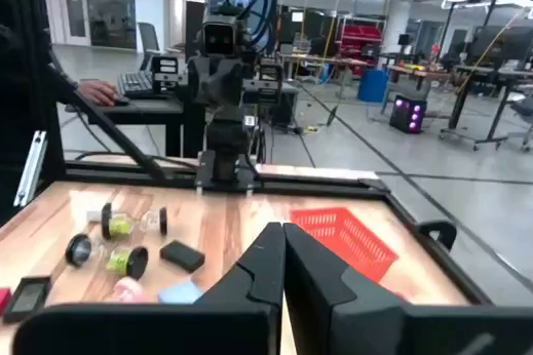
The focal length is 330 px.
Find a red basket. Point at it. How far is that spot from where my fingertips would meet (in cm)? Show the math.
Where the fingertips would meet: at (283, 235), depth: about 10.9 cm
Red basket: at (334, 226), depth: about 59.8 cm
Forward = object depth - fingertip depth = 59.8 - 10.9 = 48.9 cm
Right of the fingertips: about 13.9 cm
Down from the fingertips: about 6.6 cm
Total distance = sqrt(forward^2 + right^2 + down^2) = sqrt(48.9^2 + 13.9^2 + 6.6^2) = 51.3 cm
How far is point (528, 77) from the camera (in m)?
4.206
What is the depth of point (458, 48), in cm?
464.4
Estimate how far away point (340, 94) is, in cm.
586.8
